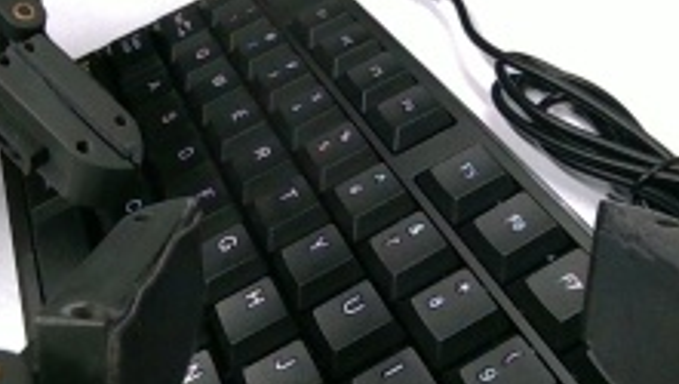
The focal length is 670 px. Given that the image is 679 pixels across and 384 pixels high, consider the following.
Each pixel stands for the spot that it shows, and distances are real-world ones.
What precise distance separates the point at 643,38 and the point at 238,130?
13.0 centimetres

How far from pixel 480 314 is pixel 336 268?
3.4cm

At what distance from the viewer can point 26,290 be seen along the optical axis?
178mm

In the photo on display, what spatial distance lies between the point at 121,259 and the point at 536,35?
18.3 centimetres

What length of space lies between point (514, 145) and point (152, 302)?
142mm

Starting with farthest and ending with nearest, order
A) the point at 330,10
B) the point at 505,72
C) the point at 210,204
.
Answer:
the point at 330,10
the point at 505,72
the point at 210,204

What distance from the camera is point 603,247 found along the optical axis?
0.09m

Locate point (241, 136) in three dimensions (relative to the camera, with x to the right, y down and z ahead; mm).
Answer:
(-28, -16, 191)

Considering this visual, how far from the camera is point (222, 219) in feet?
0.56

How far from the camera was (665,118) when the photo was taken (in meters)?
0.19

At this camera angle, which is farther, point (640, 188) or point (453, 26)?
point (453, 26)

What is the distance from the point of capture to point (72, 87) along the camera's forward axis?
0.525ft

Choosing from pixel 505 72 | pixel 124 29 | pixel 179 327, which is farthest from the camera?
pixel 124 29

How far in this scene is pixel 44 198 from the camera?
194mm

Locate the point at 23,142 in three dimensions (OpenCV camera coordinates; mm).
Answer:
(-75, -12, 157)

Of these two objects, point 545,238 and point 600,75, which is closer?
point 545,238

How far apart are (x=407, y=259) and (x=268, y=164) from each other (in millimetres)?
51

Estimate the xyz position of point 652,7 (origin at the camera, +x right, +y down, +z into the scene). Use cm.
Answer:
(10.3, -6.1, 22.1)

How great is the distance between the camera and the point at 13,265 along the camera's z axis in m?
0.20

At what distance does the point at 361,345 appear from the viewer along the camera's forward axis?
13.8 cm

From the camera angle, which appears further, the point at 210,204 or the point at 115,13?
the point at 115,13

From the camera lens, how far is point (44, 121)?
0.15 metres

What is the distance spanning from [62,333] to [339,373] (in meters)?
0.08
